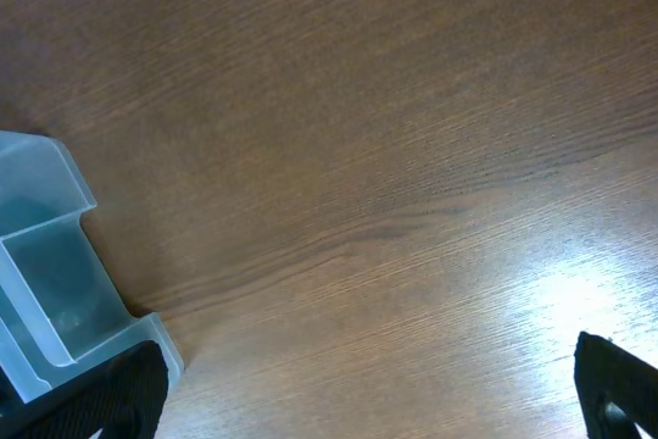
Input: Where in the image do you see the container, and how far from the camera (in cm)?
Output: (40, 268), 27.7cm
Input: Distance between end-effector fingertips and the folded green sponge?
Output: I can't spot any folded green sponge.
